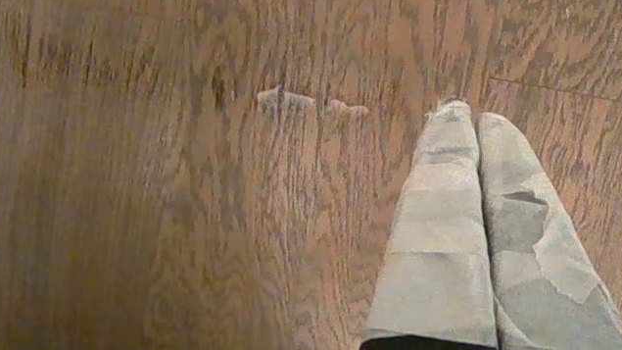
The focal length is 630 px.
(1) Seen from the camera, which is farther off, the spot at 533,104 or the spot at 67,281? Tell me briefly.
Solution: Looks like the spot at 67,281.
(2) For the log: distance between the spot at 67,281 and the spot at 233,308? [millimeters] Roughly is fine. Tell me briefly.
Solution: Close to 144mm.
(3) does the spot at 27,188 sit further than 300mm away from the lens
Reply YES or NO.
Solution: YES
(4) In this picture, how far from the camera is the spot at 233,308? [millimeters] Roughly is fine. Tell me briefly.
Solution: About 562mm from the camera.
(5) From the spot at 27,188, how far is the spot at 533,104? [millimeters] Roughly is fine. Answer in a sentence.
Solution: I'd say 429mm.
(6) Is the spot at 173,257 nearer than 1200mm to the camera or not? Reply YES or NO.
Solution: YES
